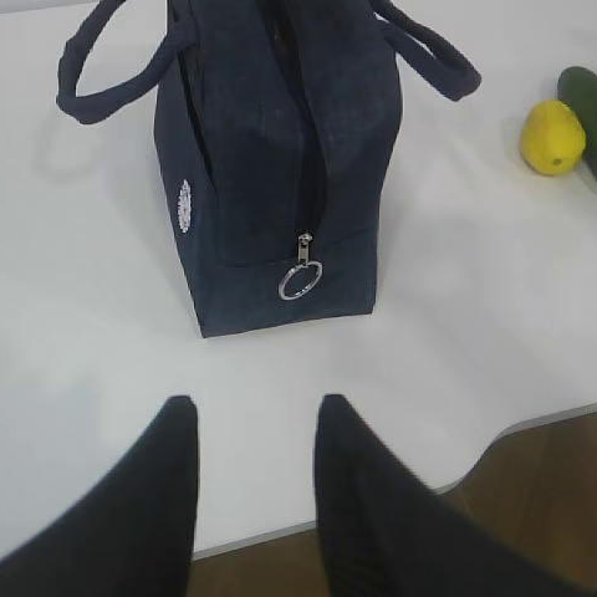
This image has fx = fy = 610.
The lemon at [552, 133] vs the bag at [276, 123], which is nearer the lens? the bag
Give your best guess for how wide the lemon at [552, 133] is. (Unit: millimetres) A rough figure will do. approx. 50 mm
